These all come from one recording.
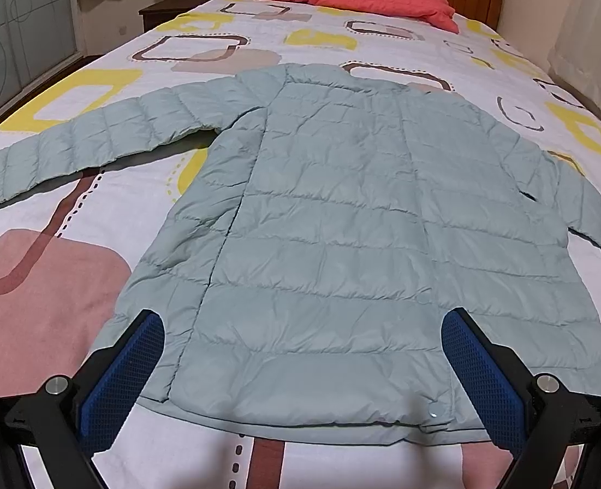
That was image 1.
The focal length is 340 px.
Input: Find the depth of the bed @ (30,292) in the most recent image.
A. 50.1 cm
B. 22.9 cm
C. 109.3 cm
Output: B
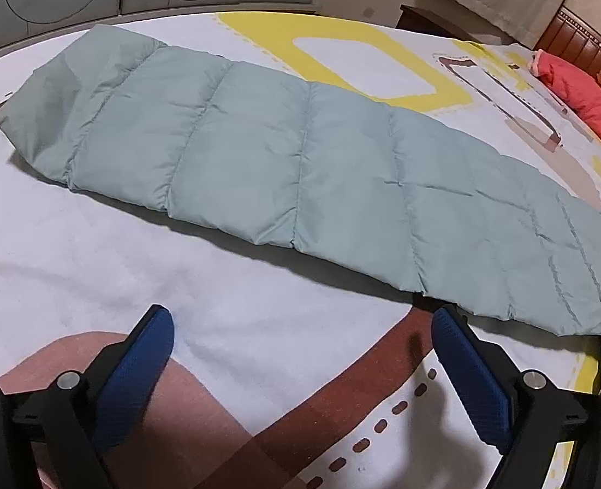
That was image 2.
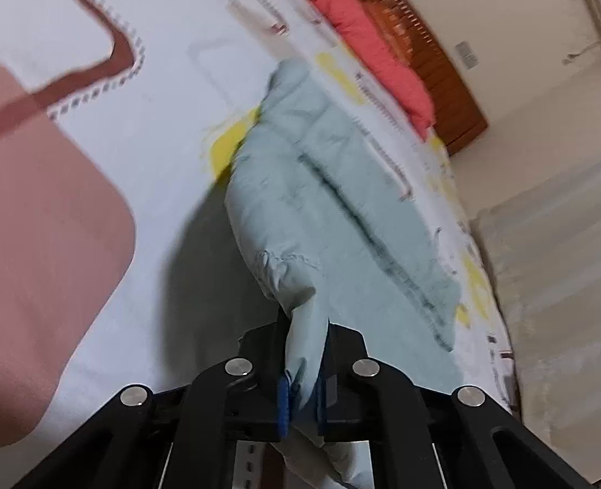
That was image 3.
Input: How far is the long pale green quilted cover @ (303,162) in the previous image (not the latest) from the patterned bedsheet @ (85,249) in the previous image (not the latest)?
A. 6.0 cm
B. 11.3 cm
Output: B
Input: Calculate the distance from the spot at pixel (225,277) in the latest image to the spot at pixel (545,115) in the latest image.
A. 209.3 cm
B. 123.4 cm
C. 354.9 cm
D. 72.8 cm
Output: A
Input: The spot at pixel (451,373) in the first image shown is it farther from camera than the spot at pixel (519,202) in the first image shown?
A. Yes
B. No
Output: B
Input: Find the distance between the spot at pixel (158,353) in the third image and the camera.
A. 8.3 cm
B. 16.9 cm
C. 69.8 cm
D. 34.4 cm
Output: B
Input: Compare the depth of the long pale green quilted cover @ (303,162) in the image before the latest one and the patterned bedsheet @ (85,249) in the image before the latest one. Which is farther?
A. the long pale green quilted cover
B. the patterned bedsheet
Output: A
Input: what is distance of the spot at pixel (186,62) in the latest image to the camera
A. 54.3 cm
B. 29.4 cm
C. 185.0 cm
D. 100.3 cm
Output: B
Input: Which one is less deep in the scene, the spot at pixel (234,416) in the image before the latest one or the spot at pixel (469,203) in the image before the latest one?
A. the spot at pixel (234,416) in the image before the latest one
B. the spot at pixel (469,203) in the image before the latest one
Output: A
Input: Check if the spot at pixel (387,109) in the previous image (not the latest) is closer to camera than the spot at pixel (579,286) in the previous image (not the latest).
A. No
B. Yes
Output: A
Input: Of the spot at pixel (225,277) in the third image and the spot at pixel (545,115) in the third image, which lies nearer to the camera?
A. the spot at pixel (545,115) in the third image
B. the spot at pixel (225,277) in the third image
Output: B
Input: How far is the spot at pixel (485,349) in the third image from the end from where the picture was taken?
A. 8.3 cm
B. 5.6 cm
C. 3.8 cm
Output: A
